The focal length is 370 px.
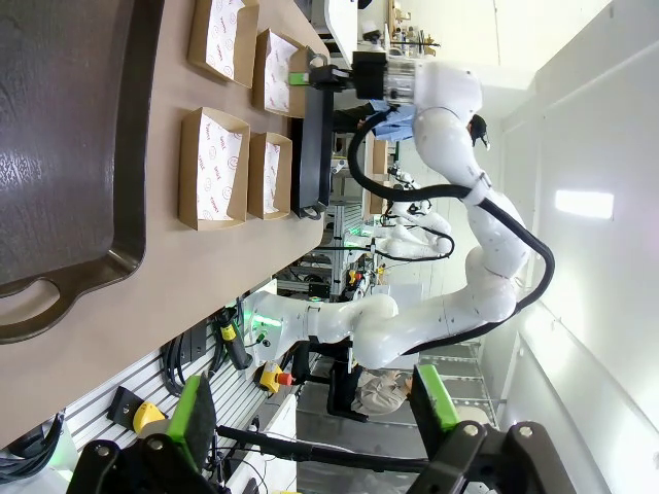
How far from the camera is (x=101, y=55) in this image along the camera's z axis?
254 millimetres

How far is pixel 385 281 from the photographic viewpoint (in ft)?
10.629

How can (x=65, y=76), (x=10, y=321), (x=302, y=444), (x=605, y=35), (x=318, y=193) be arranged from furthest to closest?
(x=605, y=35)
(x=318, y=193)
(x=302, y=444)
(x=65, y=76)
(x=10, y=321)

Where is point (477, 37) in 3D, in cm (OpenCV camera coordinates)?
(208.7, -293.6, 416.1)

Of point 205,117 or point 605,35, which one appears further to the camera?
point 605,35

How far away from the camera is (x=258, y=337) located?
0.974 metres

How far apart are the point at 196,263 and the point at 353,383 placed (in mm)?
3007

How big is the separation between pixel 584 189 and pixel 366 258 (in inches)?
81.41

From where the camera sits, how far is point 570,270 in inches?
114.18

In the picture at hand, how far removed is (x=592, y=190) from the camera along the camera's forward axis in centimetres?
253.8

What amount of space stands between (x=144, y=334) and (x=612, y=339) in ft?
9.336

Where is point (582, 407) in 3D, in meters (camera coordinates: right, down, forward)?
(2.027, 1.193, 2.248)

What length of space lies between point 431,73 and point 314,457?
748 millimetres

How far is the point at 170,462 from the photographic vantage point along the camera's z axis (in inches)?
3.25

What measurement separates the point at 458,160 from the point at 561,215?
3.346 metres

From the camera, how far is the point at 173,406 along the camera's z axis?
651mm

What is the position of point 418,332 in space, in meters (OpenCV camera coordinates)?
(0.236, 0.194, 0.889)

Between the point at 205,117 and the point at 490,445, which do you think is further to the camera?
the point at 205,117

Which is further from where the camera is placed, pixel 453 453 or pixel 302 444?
pixel 302 444

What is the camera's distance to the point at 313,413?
12.887 feet

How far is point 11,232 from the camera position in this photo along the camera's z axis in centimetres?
19.9

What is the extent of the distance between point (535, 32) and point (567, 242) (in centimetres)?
300.8

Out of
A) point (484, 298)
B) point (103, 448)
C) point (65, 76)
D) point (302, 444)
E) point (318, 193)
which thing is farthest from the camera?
point (318, 193)
